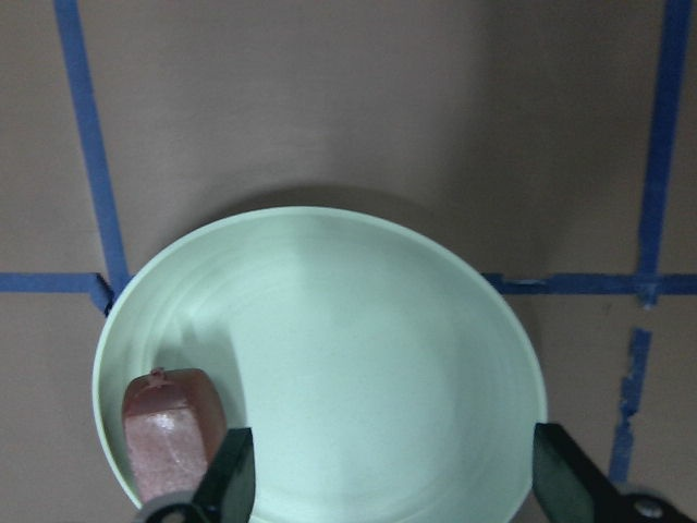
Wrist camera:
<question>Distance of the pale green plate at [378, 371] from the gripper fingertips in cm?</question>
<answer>7.9</answer>
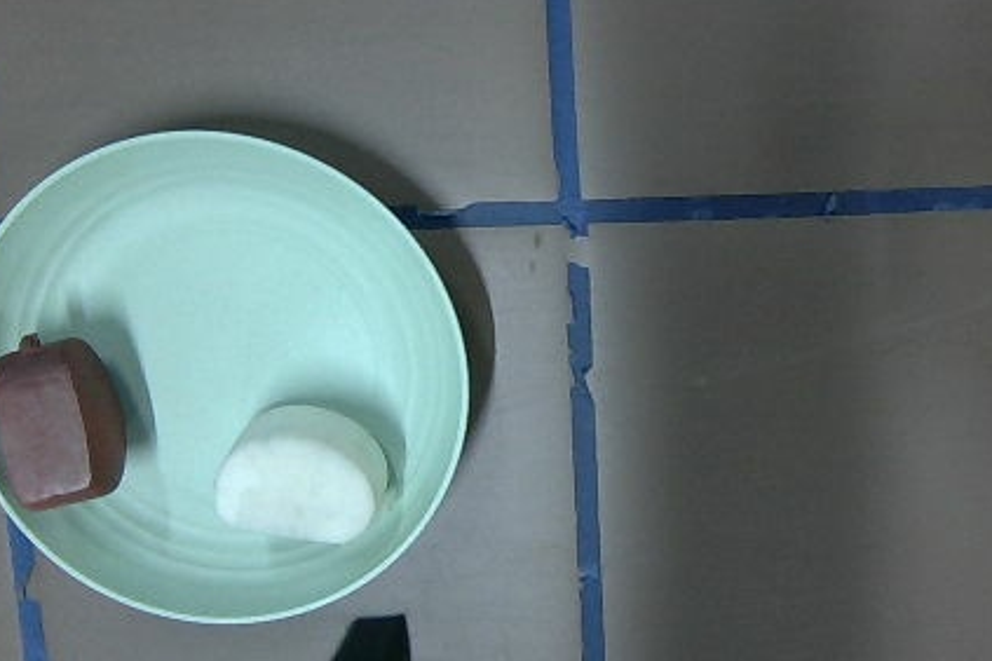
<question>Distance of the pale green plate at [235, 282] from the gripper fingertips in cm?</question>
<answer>34.0</answer>
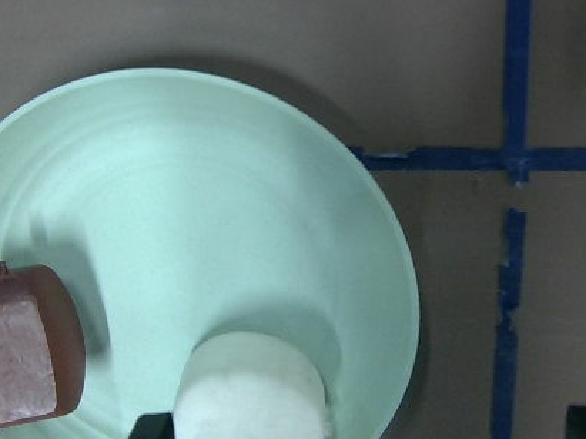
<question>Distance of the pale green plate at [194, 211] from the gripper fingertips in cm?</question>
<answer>14.1</answer>
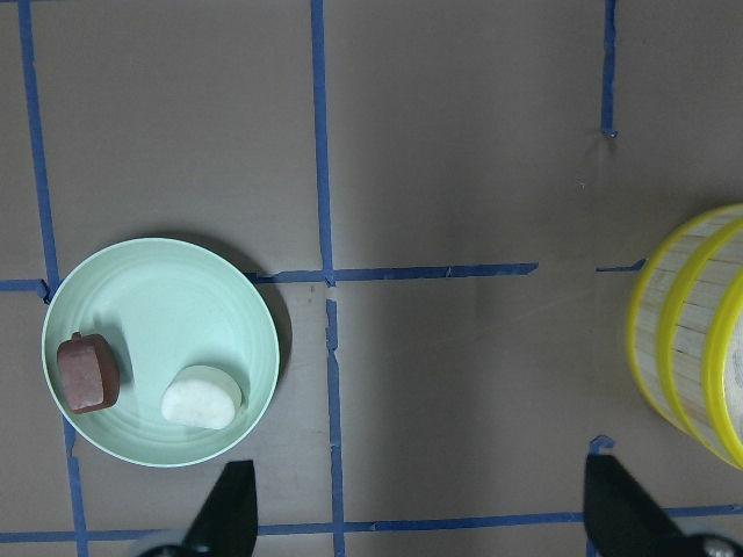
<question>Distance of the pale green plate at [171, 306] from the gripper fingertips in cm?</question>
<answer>36.8</answer>
